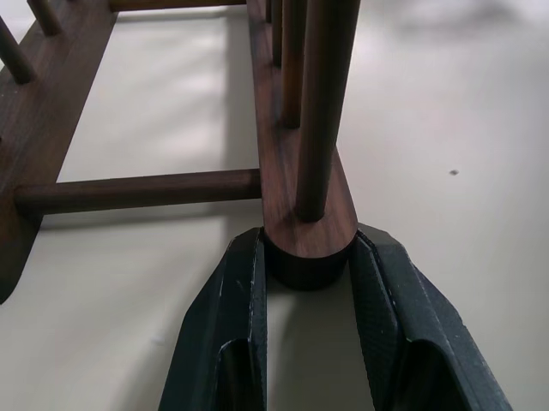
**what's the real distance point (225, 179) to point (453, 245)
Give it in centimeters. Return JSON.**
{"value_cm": 7.5}

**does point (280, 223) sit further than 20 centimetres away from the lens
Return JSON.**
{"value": false}

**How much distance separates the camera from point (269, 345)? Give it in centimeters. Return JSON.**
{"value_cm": 9.0}

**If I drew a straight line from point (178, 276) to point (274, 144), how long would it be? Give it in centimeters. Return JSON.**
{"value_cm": 4.9}

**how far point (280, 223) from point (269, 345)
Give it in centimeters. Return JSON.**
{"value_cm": 3.3}

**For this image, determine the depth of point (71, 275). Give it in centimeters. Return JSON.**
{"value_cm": 10.3}

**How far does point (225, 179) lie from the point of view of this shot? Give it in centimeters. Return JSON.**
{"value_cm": 10.4}

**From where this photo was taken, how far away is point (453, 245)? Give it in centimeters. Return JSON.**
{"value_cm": 10.7}

